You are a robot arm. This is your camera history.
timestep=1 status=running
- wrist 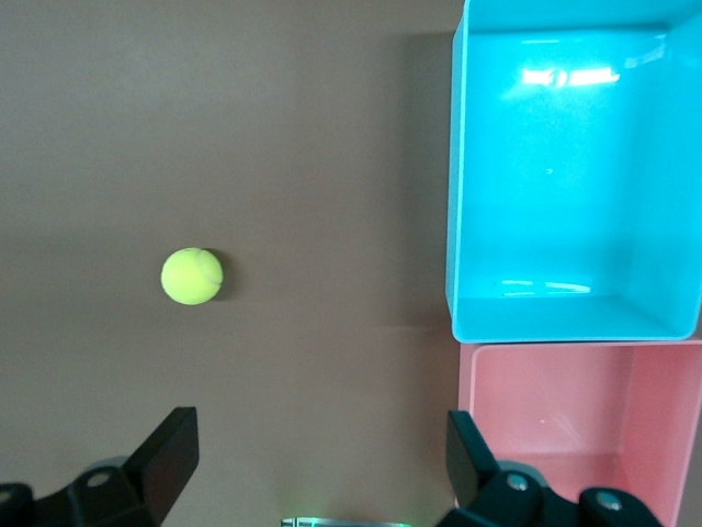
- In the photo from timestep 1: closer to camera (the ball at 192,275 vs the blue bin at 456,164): The blue bin.
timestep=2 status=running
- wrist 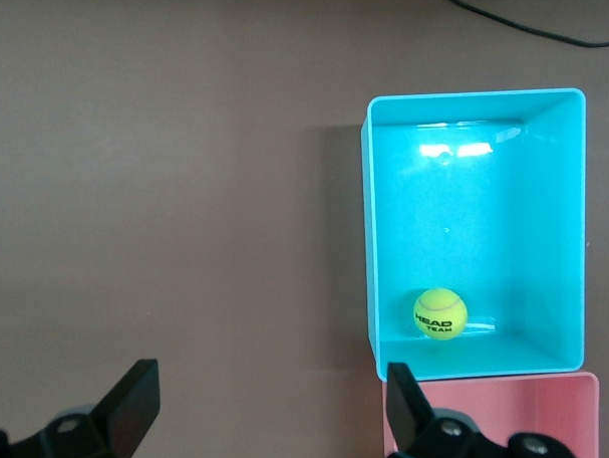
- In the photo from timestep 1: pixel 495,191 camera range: 0.491 meters.
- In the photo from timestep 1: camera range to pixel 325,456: 0.598 meters.
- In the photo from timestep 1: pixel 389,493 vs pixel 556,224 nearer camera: Pixel 556,224.
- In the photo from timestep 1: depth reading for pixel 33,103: 0.479 meters.
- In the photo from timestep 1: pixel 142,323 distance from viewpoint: 0.551 meters.
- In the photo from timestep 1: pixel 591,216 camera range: 0.495 meters.
